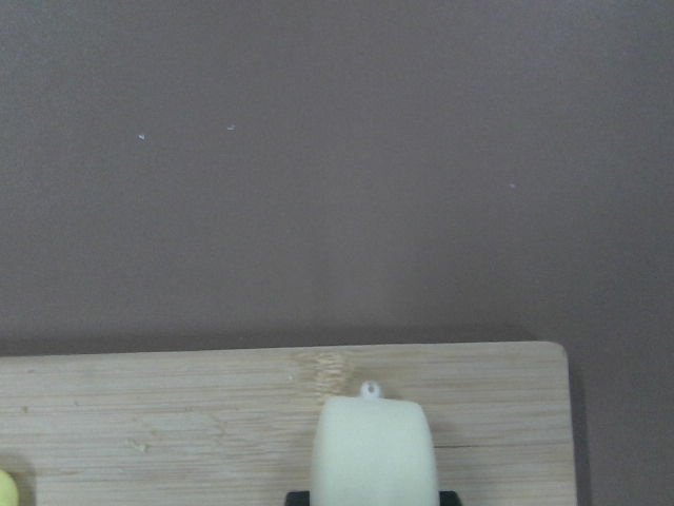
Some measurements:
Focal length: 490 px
### How far is the point at <372, 222> from me, looking through this camera? Round it. Spell it out.
eight inches

### Estimate depth: the point at <233, 306>. Round it. Spell it out.
eight inches

### Figure out whether the point at <313, 105> or the point at <87, 488> is nearer the camera.
the point at <87, 488>

### Please report the distance between the lens and the point at <364, 190>. Round it. Spell it out.
eight inches

### distance camera the point at <1, 328>
Round it. Spell it out.
seven inches

### What's the depth of the point at <521, 67> in this frame? Round it. Spell it out.
eight inches

